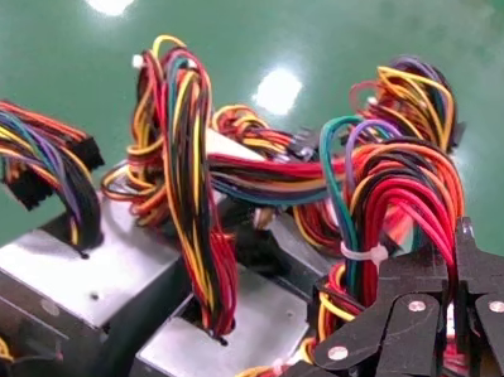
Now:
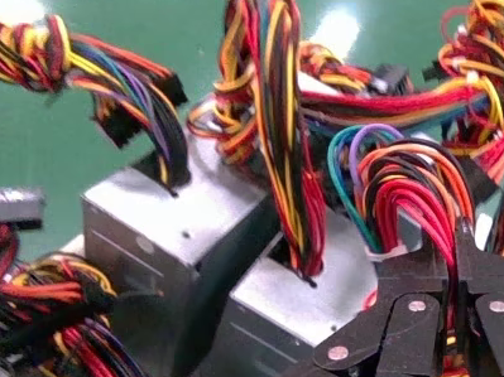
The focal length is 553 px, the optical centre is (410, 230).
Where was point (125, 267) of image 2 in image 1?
[28, 331]
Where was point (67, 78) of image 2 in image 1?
out of view
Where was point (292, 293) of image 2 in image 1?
[202, 352]
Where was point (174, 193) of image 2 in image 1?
[85, 255]
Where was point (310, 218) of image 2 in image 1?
[220, 277]
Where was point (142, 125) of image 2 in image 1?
[53, 187]
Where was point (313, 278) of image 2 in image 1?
[224, 336]
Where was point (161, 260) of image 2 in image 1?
[66, 322]
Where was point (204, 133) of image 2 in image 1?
[117, 195]
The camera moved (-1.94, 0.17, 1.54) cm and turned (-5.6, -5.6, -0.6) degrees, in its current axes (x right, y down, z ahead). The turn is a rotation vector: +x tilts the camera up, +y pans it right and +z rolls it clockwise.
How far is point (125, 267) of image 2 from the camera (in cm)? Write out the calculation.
Match in image 1: (28, 331)
Lens distortion: too large to triangulate
Depth: about 29.5 cm
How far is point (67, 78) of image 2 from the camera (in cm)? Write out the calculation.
Match in image 1: out of view, so can't triangulate
Depth: about 26.5 cm
